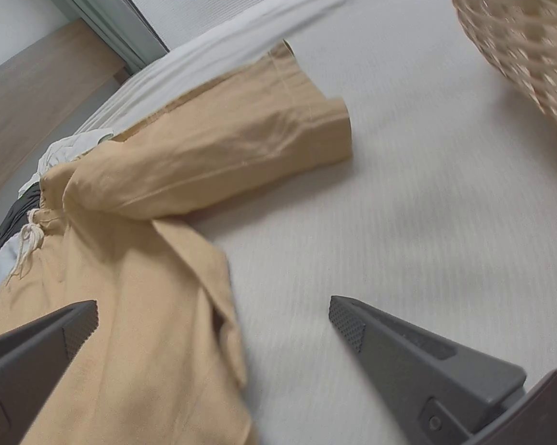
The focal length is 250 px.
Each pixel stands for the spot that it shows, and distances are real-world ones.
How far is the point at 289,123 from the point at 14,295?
39.6cm

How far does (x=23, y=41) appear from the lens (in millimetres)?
564

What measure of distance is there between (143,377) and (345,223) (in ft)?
0.380

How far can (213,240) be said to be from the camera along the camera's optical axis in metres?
0.145

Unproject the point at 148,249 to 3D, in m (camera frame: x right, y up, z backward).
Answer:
(-0.085, -0.020, -0.151)

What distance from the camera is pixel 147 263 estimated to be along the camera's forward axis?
5.75 inches

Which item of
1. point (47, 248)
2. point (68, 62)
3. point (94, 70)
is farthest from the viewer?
point (94, 70)

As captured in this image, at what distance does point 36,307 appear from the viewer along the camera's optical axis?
18.7cm

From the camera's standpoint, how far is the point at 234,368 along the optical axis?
0.310 feet

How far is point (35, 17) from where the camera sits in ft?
1.906

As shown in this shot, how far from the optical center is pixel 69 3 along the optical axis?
2.145 ft

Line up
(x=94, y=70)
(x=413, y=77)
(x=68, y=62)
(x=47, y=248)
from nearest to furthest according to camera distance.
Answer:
1. (x=413, y=77)
2. (x=47, y=248)
3. (x=68, y=62)
4. (x=94, y=70)

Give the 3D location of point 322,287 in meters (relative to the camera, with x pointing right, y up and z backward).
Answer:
(0.018, -0.026, -0.104)

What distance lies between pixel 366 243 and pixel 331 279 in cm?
2.1

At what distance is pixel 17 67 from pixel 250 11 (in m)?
1.028

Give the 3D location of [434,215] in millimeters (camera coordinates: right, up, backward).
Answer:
(64, 1, -99)

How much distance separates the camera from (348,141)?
12.4 centimetres

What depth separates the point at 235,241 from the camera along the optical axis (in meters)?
0.138

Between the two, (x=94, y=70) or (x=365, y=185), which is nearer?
(x=365, y=185)

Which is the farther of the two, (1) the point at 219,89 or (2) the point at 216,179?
(1) the point at 219,89

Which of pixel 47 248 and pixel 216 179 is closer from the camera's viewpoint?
pixel 216 179

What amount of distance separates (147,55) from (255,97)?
1241 mm

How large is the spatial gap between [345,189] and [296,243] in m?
0.036
